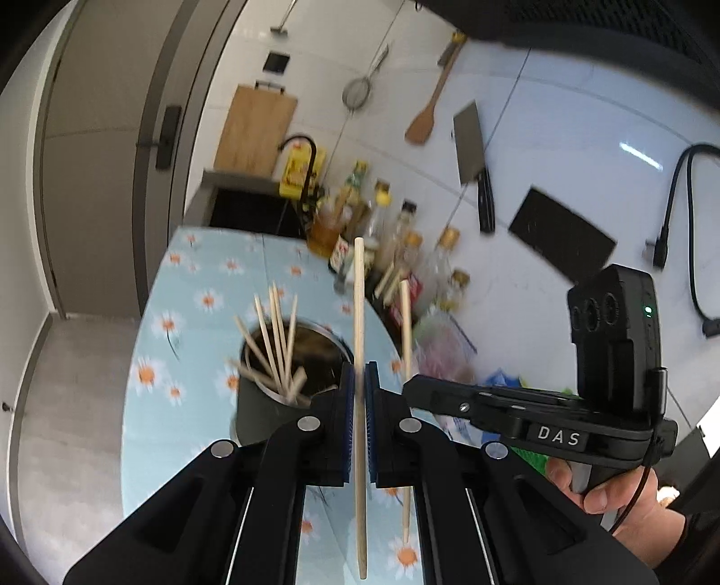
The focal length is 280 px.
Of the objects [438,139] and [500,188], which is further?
[438,139]

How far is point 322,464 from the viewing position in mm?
67

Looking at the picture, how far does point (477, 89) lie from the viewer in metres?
0.438

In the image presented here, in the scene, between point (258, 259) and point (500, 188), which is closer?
point (500, 188)

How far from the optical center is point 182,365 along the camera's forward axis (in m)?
0.338

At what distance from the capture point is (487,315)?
1.466 feet

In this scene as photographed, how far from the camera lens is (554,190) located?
330 mm

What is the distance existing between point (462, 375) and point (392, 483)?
40.2cm

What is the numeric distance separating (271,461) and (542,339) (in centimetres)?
41.5

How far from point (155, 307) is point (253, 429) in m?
0.320

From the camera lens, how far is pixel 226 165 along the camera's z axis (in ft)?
3.077

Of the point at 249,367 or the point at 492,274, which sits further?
the point at 492,274

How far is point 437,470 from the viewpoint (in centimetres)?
6.0

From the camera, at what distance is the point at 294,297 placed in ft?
1.879

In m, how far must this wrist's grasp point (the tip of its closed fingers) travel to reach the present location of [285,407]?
0.101

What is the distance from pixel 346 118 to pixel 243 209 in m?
0.584

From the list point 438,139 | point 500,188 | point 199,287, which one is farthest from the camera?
point 438,139

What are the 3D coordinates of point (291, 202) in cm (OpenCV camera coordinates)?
(-28.2, -39.4, 104.1)

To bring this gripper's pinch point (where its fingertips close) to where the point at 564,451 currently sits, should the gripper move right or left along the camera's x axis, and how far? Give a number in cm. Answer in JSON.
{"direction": "right", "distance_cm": 8.6}

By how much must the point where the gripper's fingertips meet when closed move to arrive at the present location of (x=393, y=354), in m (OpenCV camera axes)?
(0.059, 0.064, 0.375)

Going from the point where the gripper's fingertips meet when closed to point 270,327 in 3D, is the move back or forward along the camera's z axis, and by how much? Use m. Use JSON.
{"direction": "forward", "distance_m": 0.129}

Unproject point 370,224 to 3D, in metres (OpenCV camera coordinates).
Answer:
(0.017, -0.160, 0.569)

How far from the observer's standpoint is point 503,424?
0.362 feet

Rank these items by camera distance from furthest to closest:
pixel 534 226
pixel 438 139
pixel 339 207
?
pixel 339 207
pixel 438 139
pixel 534 226

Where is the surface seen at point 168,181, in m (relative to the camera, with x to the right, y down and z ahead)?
(-0.821, -0.508, 0.890)

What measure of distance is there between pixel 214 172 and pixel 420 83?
0.841 meters

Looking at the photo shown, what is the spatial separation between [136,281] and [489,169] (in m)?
1.566
